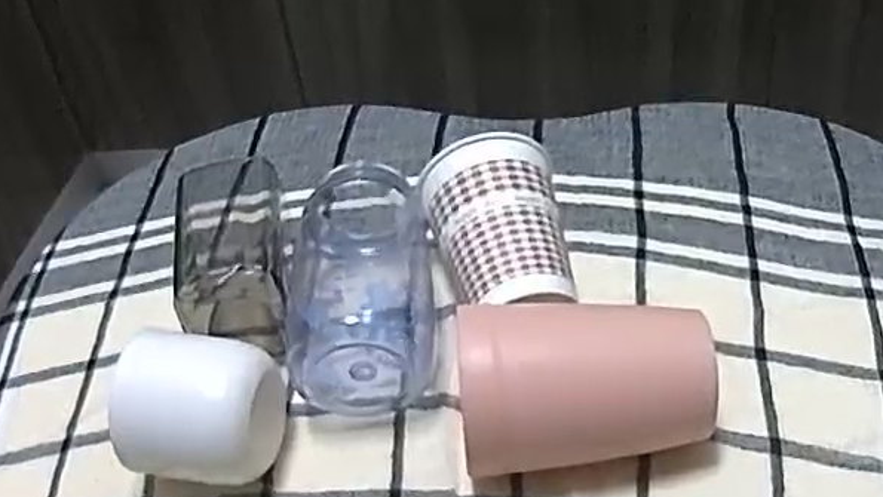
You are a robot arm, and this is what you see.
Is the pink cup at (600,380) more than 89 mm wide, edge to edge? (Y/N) N
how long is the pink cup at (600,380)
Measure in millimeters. 104 mm
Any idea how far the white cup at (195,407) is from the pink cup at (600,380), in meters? 0.170 m
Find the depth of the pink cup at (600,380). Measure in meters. 0.363 m
